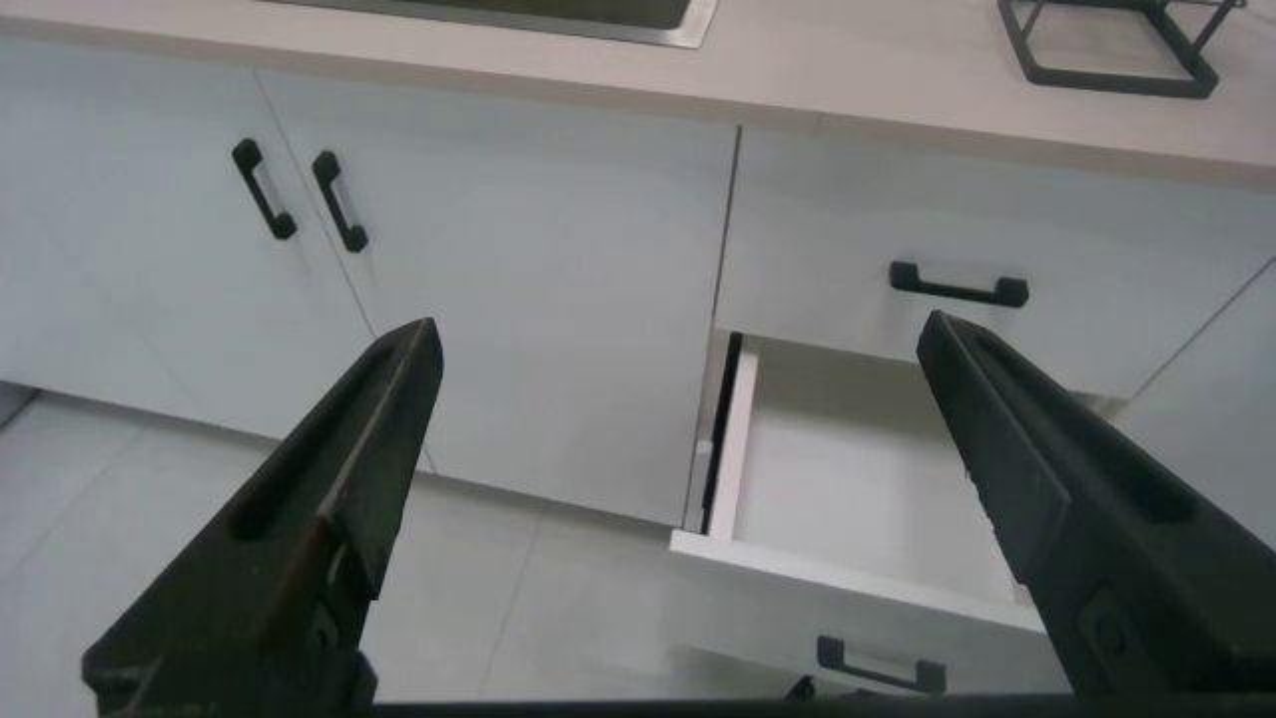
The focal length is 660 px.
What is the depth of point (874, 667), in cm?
55.1
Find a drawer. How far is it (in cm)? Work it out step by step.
Location: (1137, 252)
Endpoints: (729, 236), (1227, 300)
Apparent size = √((1227 - 729)² + (300 - 236)²) = 502 px
Physical size ≈ 37.0 cm
Depth = focal length × physical size / apparent size = 660 × 37.0 / 502 = 48.6 cm
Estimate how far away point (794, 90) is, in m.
0.44
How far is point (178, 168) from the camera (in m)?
0.61
